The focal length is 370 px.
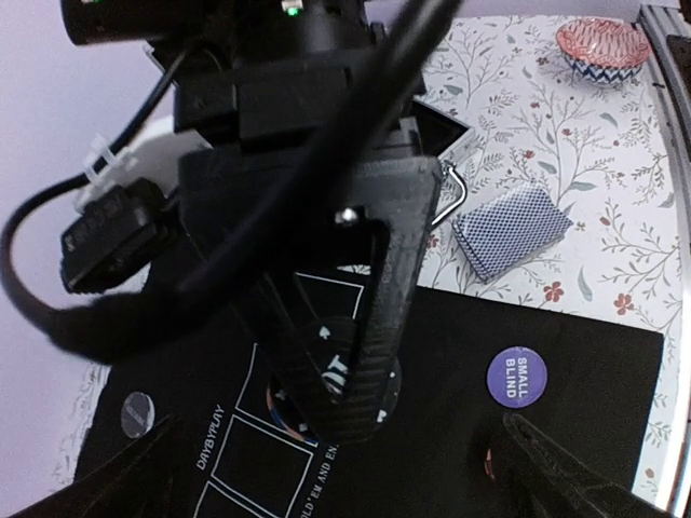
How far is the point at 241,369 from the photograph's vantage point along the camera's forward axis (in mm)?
347

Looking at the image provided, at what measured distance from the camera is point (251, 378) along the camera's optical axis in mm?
339

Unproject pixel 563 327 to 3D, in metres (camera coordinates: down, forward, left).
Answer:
(0.056, 0.245, -0.170)

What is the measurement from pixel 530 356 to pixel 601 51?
38.5 centimetres

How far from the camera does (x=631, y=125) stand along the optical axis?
11.77 inches

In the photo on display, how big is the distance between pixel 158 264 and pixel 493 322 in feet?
1.432

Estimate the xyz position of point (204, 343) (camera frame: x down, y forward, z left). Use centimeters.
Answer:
(9.9, 38.2, 15.3)

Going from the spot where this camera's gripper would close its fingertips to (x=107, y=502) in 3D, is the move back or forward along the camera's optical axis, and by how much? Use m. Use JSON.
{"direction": "back", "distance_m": 0.044}

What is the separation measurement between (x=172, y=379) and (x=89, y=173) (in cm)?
34.4

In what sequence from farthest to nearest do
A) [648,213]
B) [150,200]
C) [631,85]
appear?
[631,85]
[648,213]
[150,200]

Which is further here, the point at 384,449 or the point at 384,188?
the point at 384,449

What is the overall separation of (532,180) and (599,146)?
0.092m

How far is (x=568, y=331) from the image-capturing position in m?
0.242

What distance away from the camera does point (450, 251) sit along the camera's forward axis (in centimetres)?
32.6

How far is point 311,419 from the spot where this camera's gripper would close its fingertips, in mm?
11

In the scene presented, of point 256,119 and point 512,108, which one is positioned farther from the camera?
point 512,108

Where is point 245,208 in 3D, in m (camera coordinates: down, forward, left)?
(-0.011, 0.084, 0.023)

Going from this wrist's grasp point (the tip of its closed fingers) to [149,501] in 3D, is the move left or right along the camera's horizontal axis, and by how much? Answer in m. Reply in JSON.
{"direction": "left", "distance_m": 0.050}

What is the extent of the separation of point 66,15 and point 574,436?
36.8cm

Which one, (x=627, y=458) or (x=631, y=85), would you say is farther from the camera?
(x=631, y=85)

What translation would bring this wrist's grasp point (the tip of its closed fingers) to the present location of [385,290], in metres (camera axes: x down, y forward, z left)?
(-0.043, -0.003, -0.010)

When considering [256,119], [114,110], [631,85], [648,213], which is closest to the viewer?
[256,119]

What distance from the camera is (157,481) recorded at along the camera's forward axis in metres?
0.071

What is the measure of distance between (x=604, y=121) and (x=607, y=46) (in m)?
0.120

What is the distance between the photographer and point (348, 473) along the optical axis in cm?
26.2

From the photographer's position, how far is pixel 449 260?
322 mm

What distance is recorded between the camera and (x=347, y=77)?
80mm
